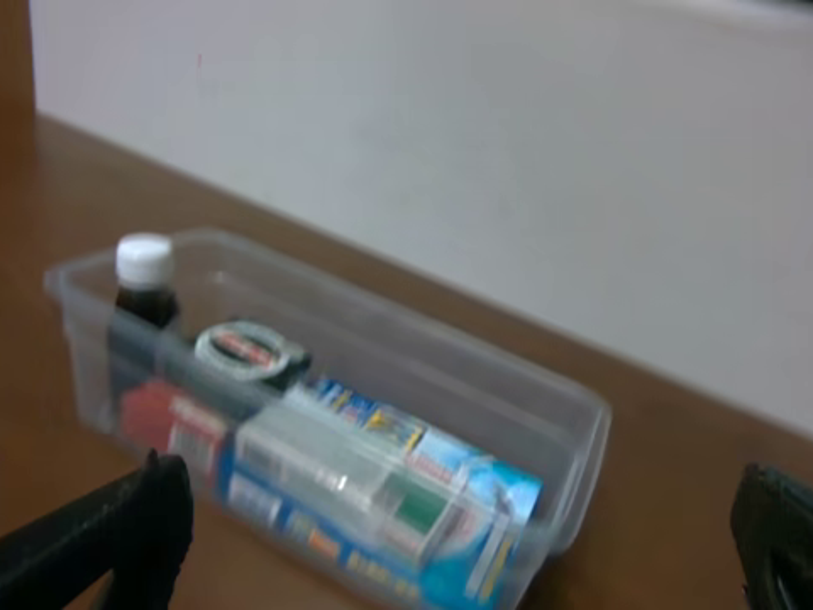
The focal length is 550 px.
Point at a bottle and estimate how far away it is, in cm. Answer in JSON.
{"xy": [144, 251], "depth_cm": 32.0}
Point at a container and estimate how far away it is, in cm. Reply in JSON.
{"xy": [524, 414], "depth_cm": 34.9}
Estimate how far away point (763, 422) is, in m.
0.563
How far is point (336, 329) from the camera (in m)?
0.392
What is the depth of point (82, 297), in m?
0.302
